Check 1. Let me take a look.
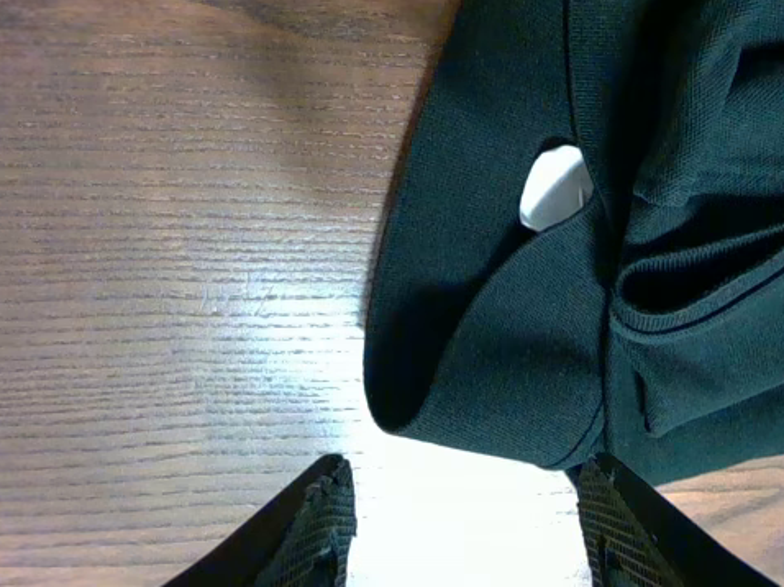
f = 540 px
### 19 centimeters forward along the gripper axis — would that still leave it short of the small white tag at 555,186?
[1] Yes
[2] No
2

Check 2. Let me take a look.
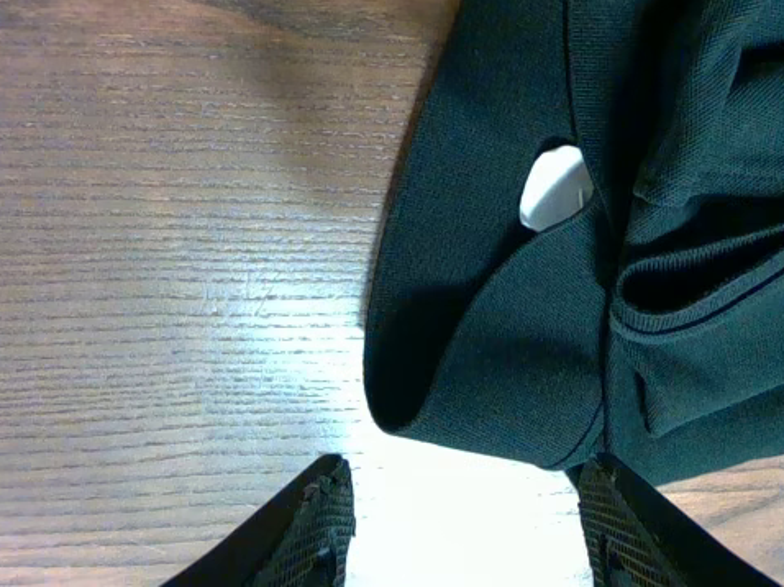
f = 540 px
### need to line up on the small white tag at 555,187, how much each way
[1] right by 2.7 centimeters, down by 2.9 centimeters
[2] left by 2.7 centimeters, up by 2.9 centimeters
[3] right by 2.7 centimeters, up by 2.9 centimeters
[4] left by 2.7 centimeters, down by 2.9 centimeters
3

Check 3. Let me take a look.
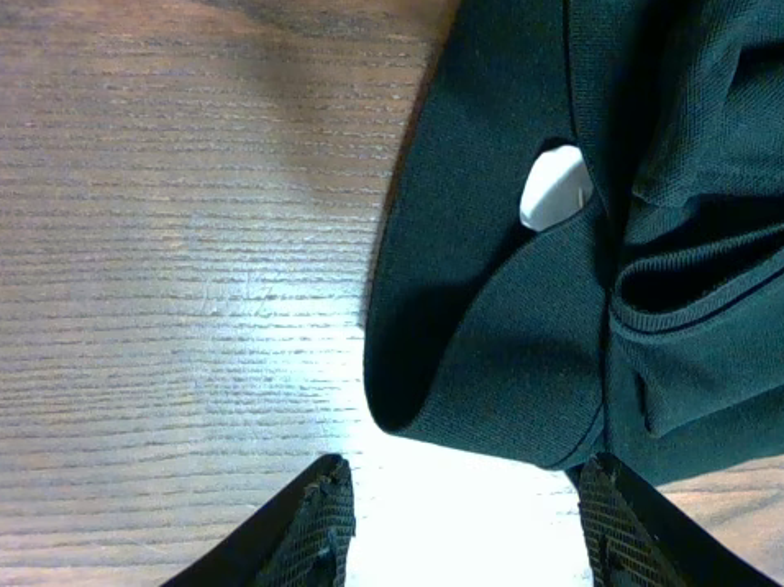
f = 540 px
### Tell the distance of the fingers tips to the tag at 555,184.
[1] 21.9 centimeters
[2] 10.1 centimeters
2

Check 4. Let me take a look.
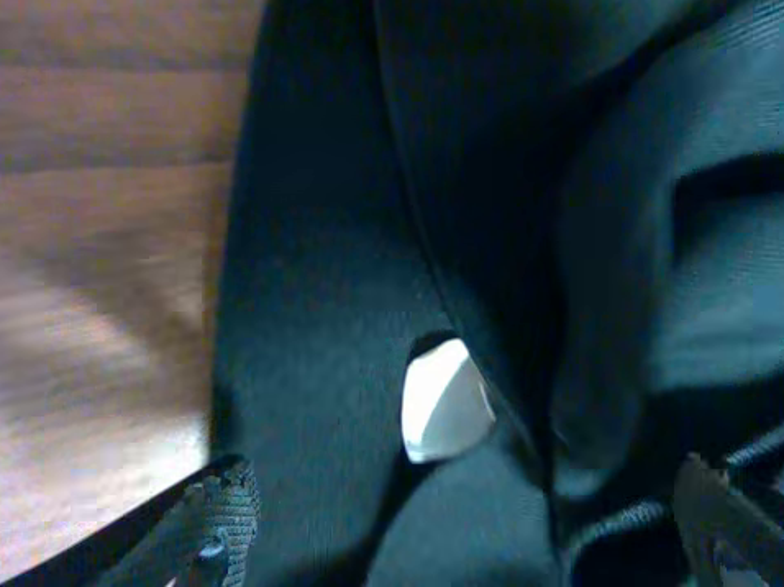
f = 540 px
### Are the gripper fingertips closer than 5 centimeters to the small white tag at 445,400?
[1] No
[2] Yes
2

